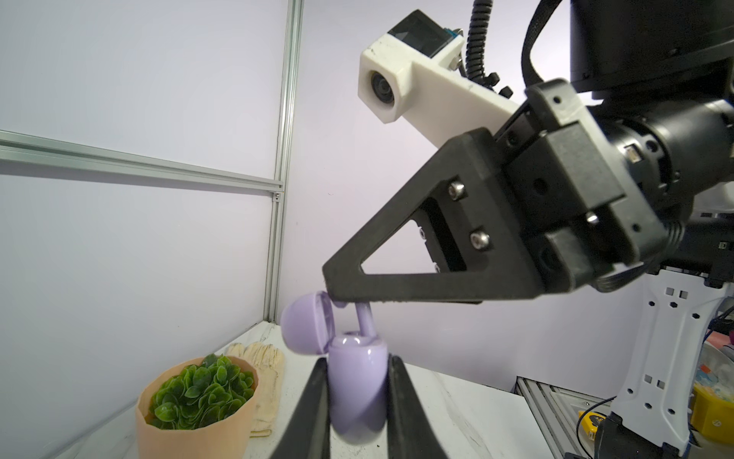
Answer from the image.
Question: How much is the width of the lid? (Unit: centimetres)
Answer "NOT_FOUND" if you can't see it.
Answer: 1.9 centimeters.

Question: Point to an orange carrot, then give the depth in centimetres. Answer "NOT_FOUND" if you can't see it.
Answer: NOT_FOUND

